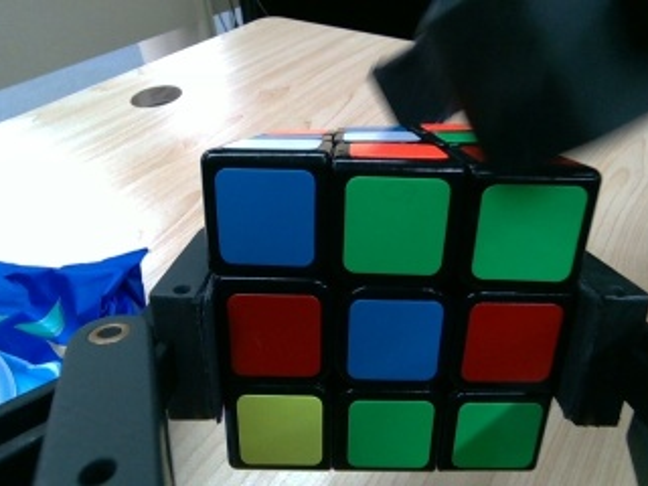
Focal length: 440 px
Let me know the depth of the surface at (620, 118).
Roughly 6.4 centimeters.
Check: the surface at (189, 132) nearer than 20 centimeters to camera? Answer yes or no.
No.
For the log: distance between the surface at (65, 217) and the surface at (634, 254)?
Roughly 34.5 centimeters.
